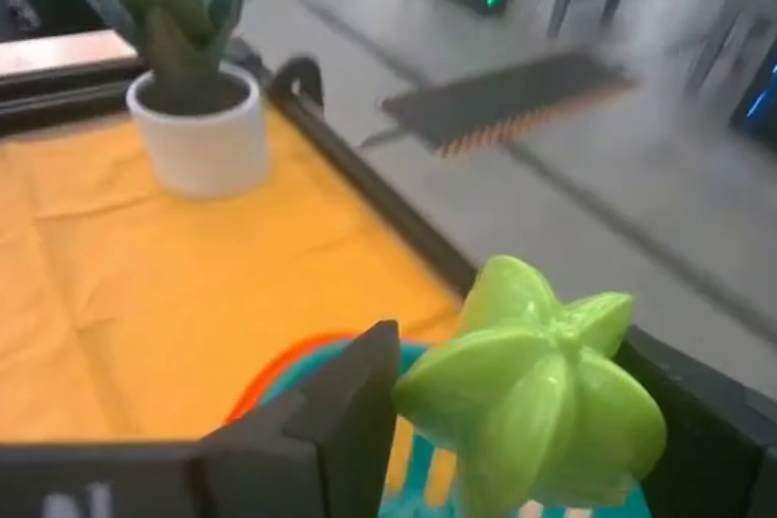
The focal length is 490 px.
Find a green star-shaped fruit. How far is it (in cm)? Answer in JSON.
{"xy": [516, 394], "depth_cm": 8.4}
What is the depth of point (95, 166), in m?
0.42
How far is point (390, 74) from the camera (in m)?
2.39
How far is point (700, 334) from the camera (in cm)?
151.4
